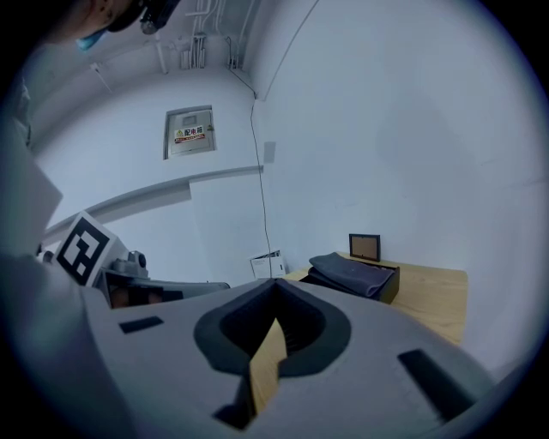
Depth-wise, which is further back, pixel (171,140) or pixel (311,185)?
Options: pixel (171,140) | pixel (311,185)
pixel (171,140)
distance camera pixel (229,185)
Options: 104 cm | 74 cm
104 cm
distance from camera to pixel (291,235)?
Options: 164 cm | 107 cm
107 cm
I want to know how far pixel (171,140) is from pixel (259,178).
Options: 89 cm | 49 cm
89 cm
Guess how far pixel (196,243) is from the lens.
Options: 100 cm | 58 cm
100 cm
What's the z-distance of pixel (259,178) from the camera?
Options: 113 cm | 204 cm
113 cm
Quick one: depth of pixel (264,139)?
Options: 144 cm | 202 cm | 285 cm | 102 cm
102 cm
